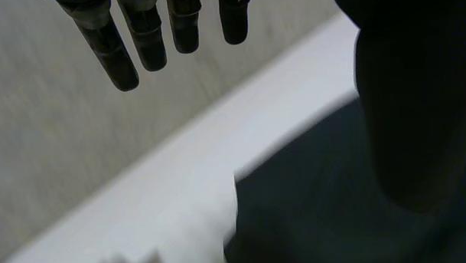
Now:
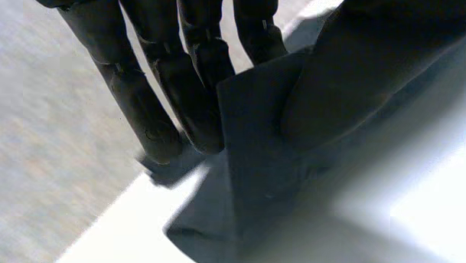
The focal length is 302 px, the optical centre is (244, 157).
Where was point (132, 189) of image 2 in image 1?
[140, 167]
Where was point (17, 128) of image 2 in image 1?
[40, 91]
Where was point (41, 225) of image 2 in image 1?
[47, 188]
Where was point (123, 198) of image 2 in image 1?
[130, 174]
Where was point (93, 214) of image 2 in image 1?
[97, 184]
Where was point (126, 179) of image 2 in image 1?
[134, 156]
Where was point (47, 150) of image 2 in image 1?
[65, 117]
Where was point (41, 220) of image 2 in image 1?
[47, 182]
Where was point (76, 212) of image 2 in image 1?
[81, 180]
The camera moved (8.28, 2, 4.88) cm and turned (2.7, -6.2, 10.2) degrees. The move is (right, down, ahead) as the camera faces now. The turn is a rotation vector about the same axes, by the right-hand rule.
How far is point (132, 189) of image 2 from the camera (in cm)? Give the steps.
Same point in image 1: (140, 167)
Lens distortion: small
Without the rotation = (140, 167) rotated by (-2.7, 6.2, -10.2) degrees = (179, 196)
Parallax in x = 179 - 132 = 47 px
Pixels from centre = 179 - 244 = -65 px
Depth = (focal length × move right - pixels from centre × move ahead) / parallax = (302 × 8.28 - (-65) × 4.88) / 47 = (2500.56 - (-317.2)) / 47 = 2817.76 / 47 = 60.0 cm
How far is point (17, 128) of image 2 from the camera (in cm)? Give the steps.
Same point in image 1: (40, 91)
Lens distortion: small
Without the rotation = (40, 91) rotated by (-2.7, 6.2, -10.2) degrees = (79, 141)
Parallax in x = 79 - 17 = 62 px
Pixels from centre = 79 - 244 = -165 px
Depth = (focal length × move right - pixels from centre × move ahead) / parallax = (302 × 8.28 - (-165) × 4.88) / 62 = (2500.56 - (-805.2)) / 62 = 3305.76 / 62 = 53.3 cm
